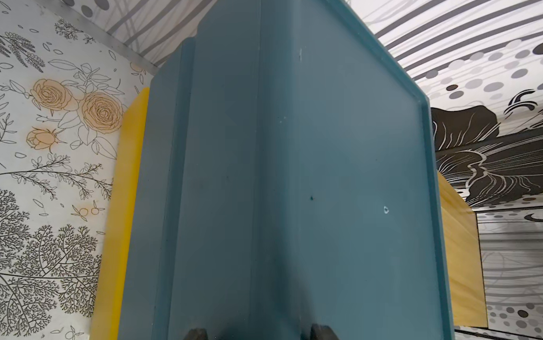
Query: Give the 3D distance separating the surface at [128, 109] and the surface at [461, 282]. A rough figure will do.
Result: 53 cm
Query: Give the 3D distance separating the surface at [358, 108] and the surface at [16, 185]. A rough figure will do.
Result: 27 cm
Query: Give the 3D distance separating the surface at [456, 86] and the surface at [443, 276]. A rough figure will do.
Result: 22 cm
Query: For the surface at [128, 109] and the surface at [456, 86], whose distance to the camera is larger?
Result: the surface at [456, 86]
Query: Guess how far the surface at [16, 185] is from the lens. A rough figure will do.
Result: 20 cm
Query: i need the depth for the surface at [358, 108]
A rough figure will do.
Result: 16 cm
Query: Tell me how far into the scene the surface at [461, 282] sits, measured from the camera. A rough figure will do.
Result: 44 cm
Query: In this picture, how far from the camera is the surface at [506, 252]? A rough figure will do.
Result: 67 cm
